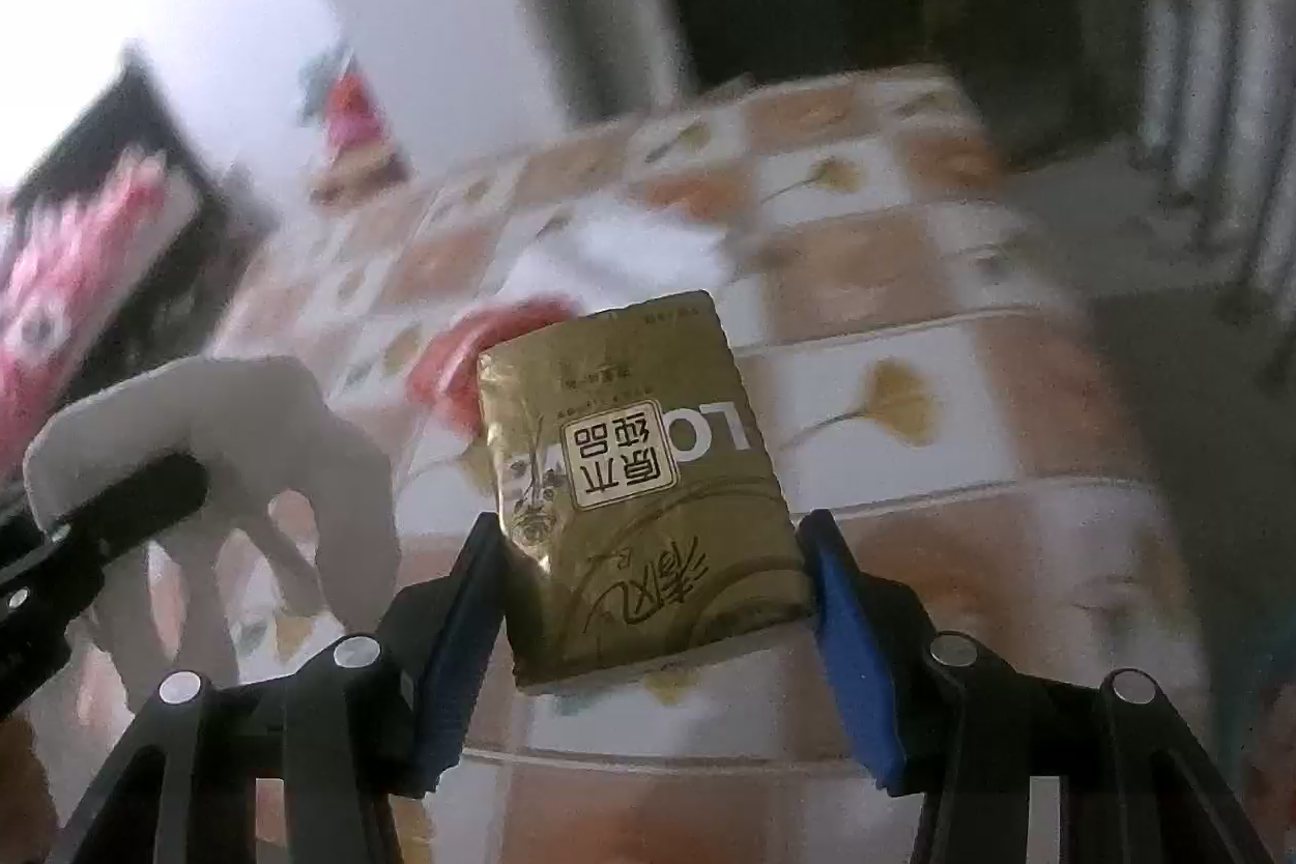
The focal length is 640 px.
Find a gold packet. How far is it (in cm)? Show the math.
Location: (646, 525)
Endpoints: (500, 522), (767, 454)
Apparent span = sqrt((767 - 500)^2 + (522 - 454)^2) = 276 px
Real span: about 5.1 cm
Depth = focal length * real span / apparent span = 640 * 5.1 / 276 = 11.8 cm
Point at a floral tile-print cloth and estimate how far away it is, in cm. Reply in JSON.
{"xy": [929, 385], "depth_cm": 23.0}
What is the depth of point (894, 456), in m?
0.21
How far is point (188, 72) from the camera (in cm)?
149.5
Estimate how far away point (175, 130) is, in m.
1.69
